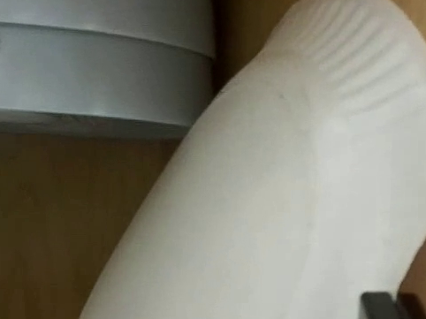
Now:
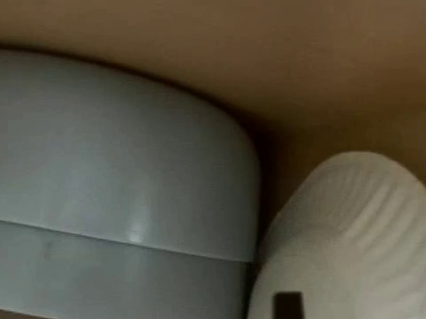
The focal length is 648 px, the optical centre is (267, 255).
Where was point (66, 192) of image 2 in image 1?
out of view
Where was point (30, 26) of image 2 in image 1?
out of view
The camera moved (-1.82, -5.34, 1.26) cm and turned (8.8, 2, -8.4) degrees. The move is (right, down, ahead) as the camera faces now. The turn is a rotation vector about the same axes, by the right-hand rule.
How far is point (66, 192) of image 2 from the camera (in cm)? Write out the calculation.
In image 1: out of view, so can't triangulate
Estimated depth ~ 23.7 cm
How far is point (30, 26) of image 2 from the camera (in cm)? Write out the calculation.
In image 1: out of view, so can't triangulate
Estimated depth ~ 22.0 cm
